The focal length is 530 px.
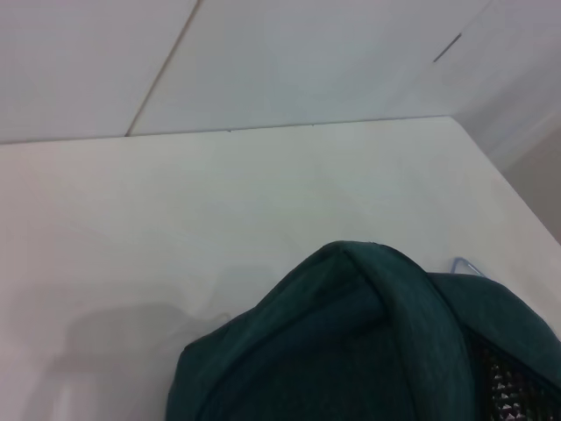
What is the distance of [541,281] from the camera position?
709 millimetres

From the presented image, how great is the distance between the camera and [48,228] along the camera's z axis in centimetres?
35.5

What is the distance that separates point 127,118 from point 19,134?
0.258ft

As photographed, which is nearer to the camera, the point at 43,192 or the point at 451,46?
the point at 43,192

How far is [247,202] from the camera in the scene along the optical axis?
48.0cm

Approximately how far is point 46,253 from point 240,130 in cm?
24.2

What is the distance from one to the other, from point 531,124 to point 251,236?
1.05m

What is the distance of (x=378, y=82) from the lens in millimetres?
608

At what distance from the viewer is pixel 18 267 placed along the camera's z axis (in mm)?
329

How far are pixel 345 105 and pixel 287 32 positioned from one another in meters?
0.20

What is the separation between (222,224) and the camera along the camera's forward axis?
0.45m

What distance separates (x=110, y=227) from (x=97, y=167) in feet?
0.17

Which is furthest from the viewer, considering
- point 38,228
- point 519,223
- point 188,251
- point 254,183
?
point 519,223

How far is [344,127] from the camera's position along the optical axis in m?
0.65

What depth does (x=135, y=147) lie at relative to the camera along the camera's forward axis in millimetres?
437

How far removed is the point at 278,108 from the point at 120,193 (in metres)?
0.20

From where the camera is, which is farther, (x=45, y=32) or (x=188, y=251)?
(x=188, y=251)

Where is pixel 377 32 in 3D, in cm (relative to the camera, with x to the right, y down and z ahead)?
(9.6, -17.1, 50.6)

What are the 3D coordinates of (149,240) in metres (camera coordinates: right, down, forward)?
(-0.092, 0.020, 0.394)

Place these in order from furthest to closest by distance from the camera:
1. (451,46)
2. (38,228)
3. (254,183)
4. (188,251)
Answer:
(451,46), (254,183), (188,251), (38,228)

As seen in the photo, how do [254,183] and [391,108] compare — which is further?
[391,108]

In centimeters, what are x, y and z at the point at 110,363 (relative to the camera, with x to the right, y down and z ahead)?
(-9.9, 9.1, 32.5)

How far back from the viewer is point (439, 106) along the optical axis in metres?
0.80
